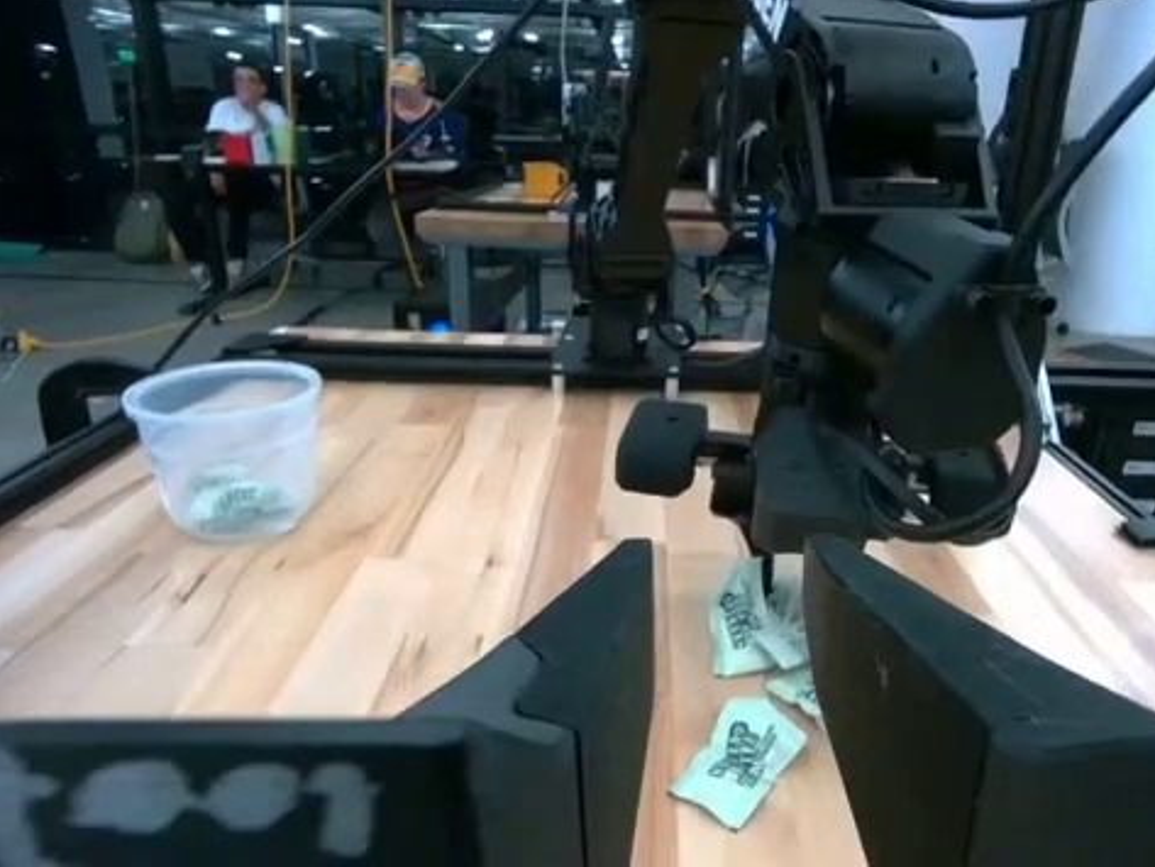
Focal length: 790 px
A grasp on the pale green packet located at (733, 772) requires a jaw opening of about 30 mm.
